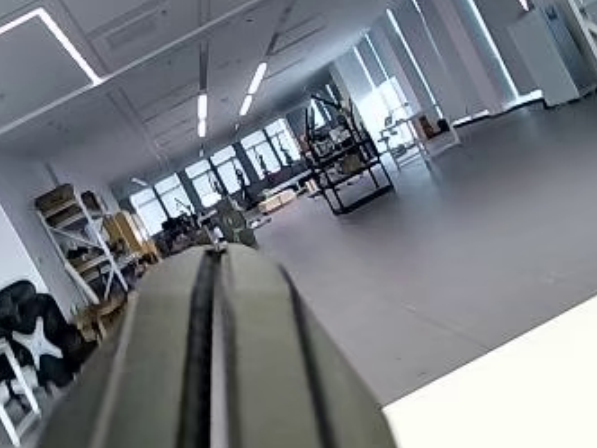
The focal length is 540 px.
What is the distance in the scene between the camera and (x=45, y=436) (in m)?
0.062

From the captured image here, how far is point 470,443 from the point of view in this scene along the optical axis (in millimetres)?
435

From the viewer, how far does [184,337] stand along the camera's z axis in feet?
0.233

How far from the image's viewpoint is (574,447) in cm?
38.6

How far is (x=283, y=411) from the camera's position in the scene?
0.061 metres

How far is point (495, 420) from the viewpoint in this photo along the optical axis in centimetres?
45.2

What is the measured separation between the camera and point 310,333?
72 millimetres

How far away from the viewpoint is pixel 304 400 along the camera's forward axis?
0.062m
